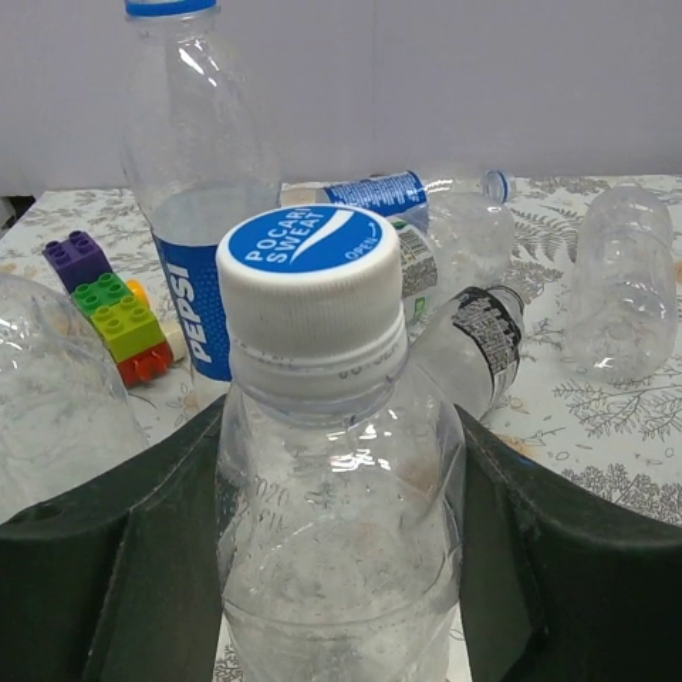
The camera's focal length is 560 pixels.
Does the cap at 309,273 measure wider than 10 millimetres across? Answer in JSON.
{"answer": true}
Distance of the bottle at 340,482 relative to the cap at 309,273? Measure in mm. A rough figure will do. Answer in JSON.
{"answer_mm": 35}
